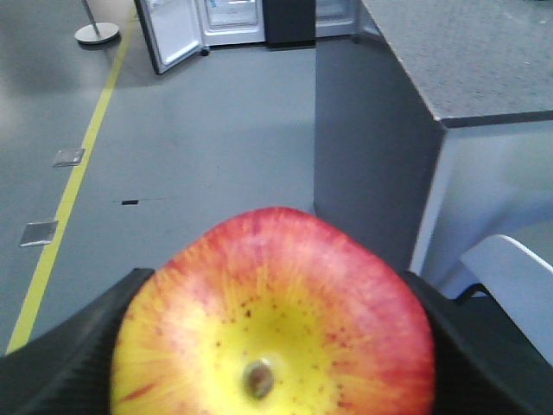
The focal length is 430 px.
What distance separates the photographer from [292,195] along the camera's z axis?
168.0 cm

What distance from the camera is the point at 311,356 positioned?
3.23 inches

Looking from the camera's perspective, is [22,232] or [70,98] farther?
[70,98]

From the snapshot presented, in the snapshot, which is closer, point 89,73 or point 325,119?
point 325,119

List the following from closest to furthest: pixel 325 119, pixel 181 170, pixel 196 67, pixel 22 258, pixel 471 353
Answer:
1. pixel 471 353
2. pixel 325 119
3. pixel 22 258
4. pixel 181 170
5. pixel 196 67

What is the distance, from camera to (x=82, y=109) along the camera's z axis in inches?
87.20

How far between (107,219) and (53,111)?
0.92 m

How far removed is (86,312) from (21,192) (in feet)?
6.47

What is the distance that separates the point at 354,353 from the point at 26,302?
1.59 metres

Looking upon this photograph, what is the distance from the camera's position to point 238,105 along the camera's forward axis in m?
2.15

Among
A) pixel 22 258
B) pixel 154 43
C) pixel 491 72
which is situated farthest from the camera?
pixel 154 43

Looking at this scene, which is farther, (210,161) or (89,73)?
(89,73)

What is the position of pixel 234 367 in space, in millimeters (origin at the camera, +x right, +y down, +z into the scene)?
(-8, 32, 80)

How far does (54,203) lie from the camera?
5.657 ft

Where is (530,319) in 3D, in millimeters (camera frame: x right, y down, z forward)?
(412, 202, 696)

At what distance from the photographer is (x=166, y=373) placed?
7.8cm

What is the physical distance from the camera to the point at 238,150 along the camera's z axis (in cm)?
190.2

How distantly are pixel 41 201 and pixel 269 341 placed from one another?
6.253ft

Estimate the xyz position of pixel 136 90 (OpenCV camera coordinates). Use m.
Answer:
(-0.749, -0.565, 2.321)

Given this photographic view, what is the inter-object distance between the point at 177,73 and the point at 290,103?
73.2 centimetres

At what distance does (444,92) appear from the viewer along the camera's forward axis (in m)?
0.52

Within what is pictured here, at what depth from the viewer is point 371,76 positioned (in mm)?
713

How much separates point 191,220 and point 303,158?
55.4cm
